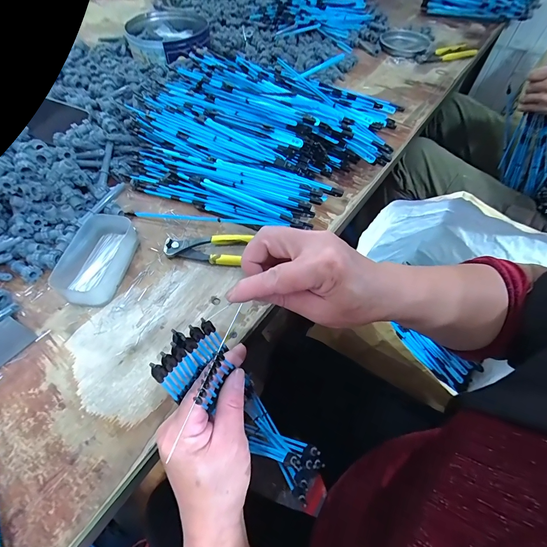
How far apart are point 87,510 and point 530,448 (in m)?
0.329

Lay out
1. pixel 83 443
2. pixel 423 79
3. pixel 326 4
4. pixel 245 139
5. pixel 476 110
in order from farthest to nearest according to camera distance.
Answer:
pixel 326 4
pixel 476 110
pixel 423 79
pixel 245 139
pixel 83 443

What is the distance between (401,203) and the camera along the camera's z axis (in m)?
0.538

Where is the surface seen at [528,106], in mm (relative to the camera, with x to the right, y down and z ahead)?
(466, -305, 556)

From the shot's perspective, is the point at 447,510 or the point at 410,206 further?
the point at 410,206

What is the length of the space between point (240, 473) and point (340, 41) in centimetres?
104.8

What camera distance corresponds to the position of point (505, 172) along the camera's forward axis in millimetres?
679

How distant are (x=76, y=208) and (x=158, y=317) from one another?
20.7cm

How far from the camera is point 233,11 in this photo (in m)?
0.958

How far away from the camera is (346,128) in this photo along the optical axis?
17.50 inches

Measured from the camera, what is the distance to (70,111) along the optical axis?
50.3 cm

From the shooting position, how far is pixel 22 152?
0.423 m

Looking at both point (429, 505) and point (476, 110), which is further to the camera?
point (476, 110)

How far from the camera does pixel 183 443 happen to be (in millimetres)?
203

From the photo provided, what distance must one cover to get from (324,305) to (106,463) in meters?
0.250

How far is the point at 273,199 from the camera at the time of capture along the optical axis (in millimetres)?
431

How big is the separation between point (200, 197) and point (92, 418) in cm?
31.3

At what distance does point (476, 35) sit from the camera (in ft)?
2.915

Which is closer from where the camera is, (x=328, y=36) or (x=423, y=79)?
(x=423, y=79)

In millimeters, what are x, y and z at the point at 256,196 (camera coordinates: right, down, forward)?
(-25, -113, 437)

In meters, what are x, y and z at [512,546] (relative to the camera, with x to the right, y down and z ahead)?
(0.109, 0.124, 0.140)

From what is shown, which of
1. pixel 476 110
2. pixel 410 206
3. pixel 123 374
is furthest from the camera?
pixel 476 110

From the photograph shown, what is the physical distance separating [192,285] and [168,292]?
0.030 metres
